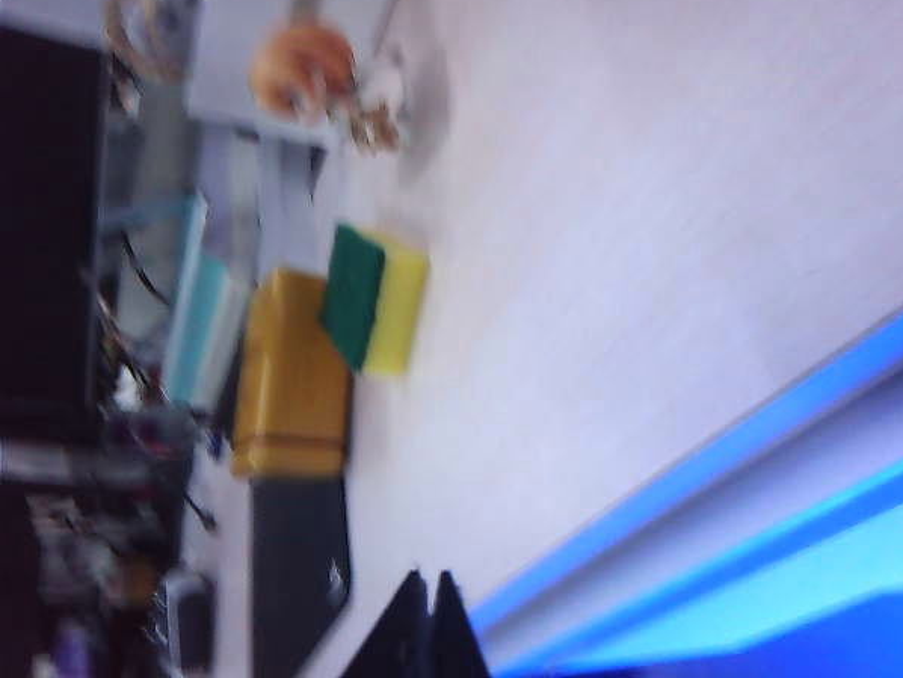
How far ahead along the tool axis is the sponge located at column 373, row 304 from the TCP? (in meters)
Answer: 0.259 meters
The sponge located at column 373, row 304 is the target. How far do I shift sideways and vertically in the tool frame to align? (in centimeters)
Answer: 6.1 centimeters to the left; 11.0 centimeters down
